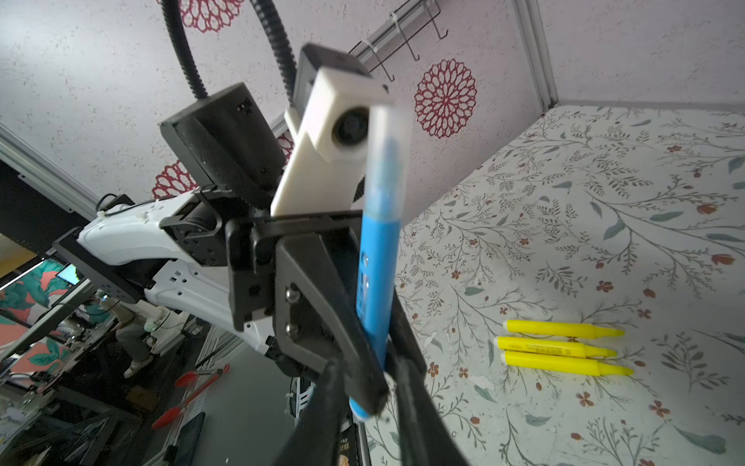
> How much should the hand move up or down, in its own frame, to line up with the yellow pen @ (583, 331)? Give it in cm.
Down 15.3 cm
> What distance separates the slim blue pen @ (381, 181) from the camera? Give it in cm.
9.1 cm
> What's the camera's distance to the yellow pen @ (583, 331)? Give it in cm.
31.0 cm
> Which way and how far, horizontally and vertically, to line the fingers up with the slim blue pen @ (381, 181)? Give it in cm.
Right 0.3 cm and up 6.1 cm
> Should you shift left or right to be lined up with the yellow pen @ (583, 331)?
Right
